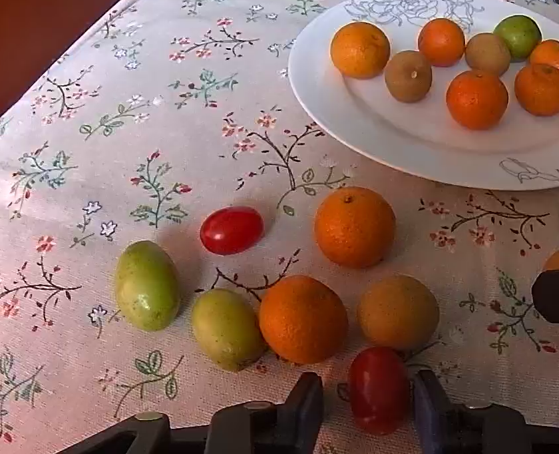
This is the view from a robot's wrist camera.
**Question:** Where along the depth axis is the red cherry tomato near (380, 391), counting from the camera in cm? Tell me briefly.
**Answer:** Somewhere near 14.9 cm.

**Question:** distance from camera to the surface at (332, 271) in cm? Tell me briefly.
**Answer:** Its depth is about 20.1 cm.

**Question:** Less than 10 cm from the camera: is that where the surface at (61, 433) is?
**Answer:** no

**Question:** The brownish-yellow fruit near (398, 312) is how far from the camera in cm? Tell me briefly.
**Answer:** Depth: 16.1 cm.

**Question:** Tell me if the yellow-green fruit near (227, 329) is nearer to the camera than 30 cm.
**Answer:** yes

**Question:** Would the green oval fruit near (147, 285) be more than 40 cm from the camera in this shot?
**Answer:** no

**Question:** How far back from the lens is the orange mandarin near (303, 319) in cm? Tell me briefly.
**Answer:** Roughly 16.2 cm.

